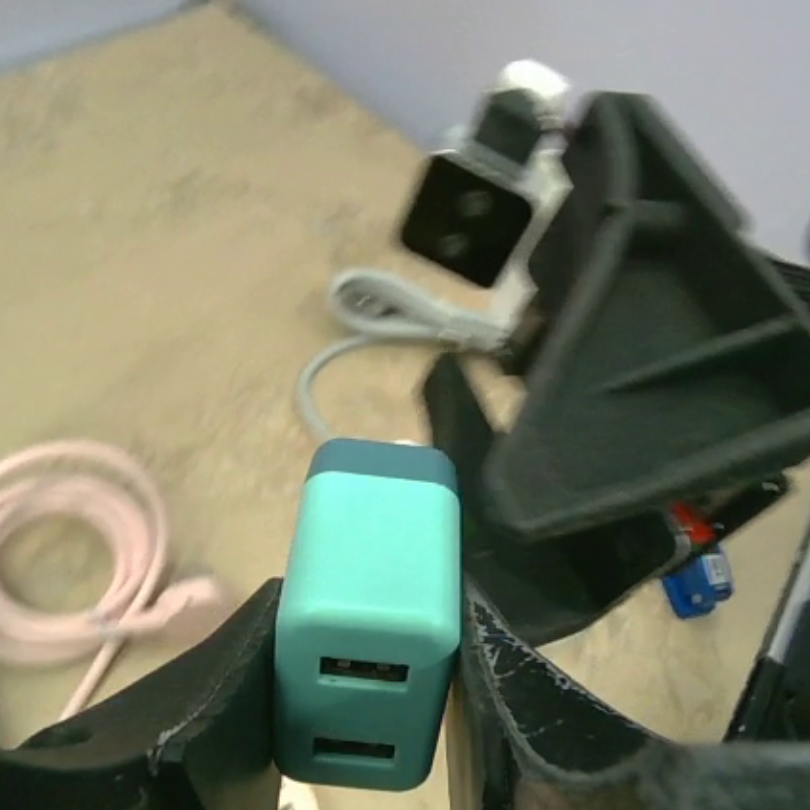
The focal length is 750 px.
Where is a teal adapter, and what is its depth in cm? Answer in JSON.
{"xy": [370, 602], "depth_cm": 10.3}
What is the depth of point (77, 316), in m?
0.477
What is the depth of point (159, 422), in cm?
45.6
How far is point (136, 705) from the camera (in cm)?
7.9
